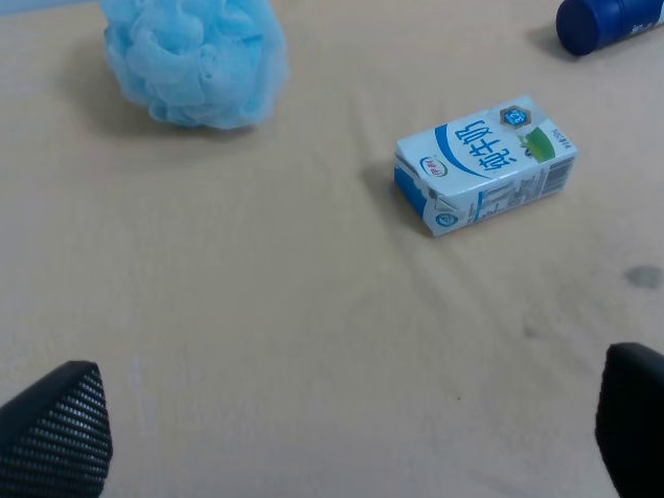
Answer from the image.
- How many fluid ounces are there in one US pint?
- 16 fluid ounces
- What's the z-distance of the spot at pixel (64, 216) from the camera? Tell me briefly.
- 47.1 cm, roughly.
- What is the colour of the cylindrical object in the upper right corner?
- The cylindrical object is dark blue.
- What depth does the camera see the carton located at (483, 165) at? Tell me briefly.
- 43.0 cm from the camera.
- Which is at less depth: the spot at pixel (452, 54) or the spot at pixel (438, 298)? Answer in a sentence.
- That would be the spot at pixel (438, 298).
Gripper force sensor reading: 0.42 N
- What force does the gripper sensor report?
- 0.42 N
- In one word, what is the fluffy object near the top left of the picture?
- Loofah
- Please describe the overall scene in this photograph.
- Several objects rest on a plain beige surface, including a mesh bath pouf, a small printed drink carton and part of a cylindrical item at the upper right. Dark gripper fingers are visible at the lower left and lower right edges. The middle of the surface is largely empty, with a few dark marks towards the right.
